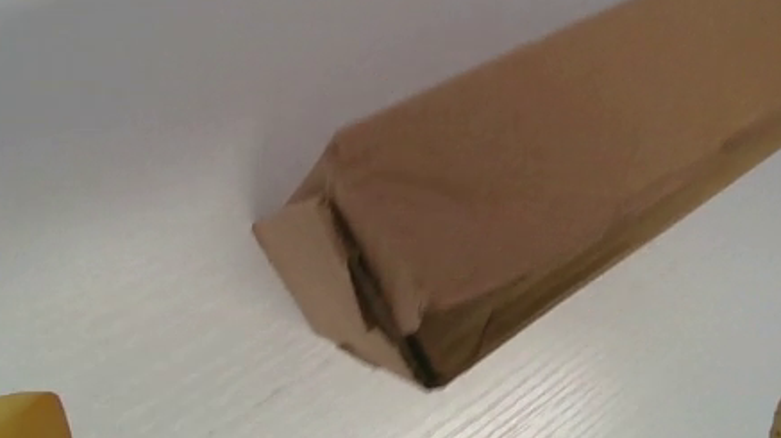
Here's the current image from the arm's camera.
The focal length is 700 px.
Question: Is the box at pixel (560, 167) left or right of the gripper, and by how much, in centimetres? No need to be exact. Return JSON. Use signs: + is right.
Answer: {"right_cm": 3}

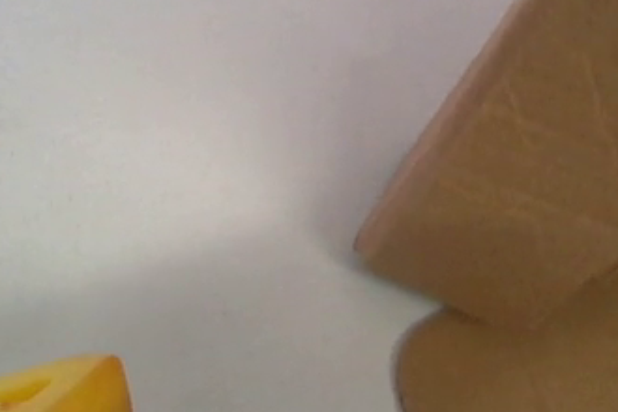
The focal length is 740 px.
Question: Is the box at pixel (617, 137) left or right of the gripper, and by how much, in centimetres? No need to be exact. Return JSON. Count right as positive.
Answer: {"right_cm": 3}

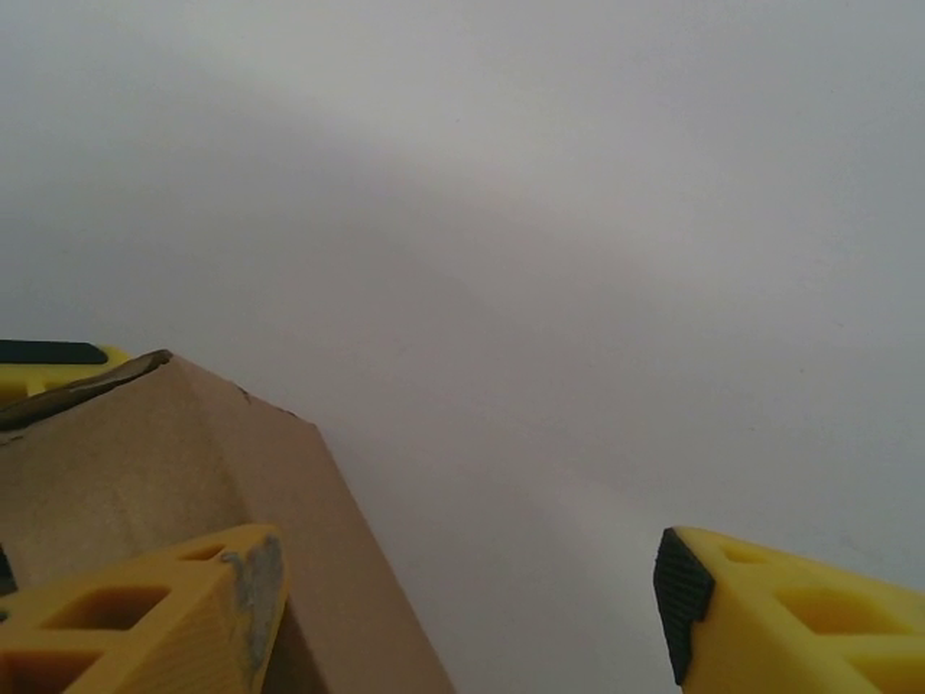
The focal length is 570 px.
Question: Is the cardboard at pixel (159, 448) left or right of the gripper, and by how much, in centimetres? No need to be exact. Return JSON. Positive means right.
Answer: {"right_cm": -6}

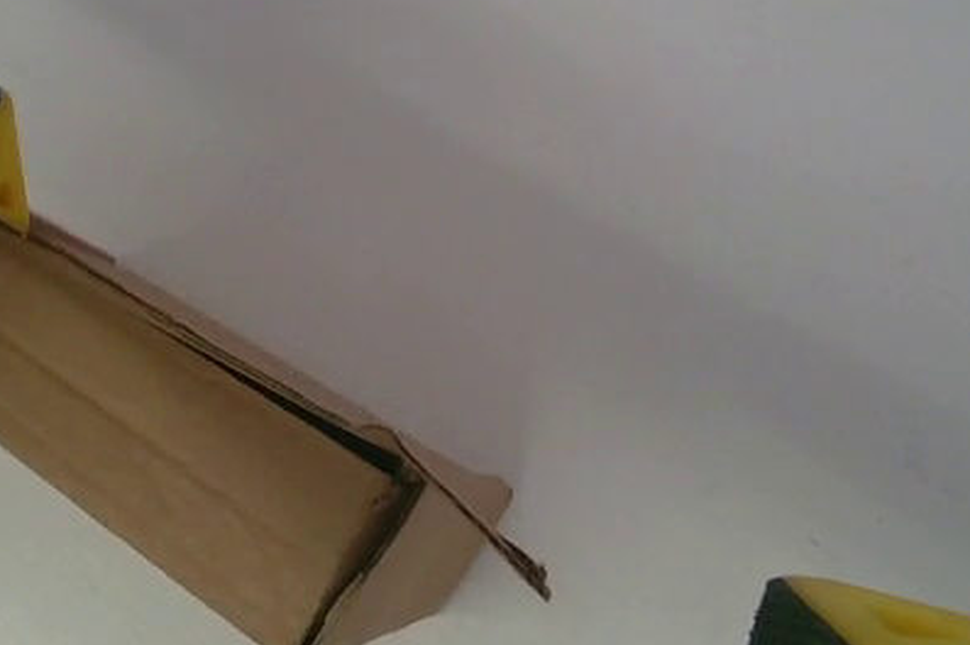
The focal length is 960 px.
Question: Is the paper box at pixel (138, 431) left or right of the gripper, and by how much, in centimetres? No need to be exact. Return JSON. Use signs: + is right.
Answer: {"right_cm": -4}

